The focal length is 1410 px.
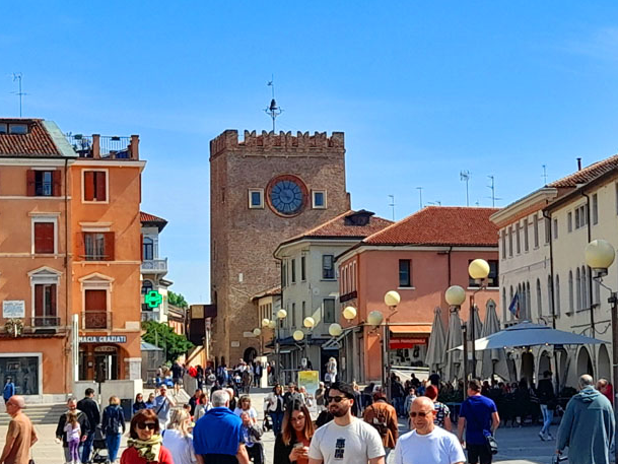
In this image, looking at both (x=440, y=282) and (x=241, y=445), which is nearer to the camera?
(x=241, y=445)

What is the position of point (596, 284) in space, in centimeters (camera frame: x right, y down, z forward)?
(1038, 191, 5079)

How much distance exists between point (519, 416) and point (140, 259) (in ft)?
94.5

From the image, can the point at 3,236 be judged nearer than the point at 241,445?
No

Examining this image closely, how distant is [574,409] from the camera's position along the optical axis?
16.3 meters

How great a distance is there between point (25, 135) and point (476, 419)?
48.5 m

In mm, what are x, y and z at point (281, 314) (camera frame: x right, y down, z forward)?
(-1381, 4145, 70822)

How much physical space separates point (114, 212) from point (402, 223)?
20606 millimetres

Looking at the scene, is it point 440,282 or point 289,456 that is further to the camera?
point 440,282

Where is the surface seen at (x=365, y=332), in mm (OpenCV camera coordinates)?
(3162, 5589, 78116)

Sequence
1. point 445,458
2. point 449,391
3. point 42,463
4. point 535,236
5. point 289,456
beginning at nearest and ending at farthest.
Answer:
1. point 445,458
2. point 289,456
3. point 42,463
4. point 449,391
5. point 535,236

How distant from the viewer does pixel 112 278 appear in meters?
64.3

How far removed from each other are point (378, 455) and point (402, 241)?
219 feet

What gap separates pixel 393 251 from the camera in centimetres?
7762

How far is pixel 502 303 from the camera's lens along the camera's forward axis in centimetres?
6715

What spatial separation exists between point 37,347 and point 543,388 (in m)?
32.4

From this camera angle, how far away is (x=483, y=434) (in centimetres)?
1929

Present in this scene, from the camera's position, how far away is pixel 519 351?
60279 millimetres

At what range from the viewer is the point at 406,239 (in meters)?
77.9

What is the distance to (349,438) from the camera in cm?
1095

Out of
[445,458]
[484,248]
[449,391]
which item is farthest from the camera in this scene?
[484,248]

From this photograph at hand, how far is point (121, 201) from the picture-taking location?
6484 cm

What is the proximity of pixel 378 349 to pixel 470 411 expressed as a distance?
5866 cm
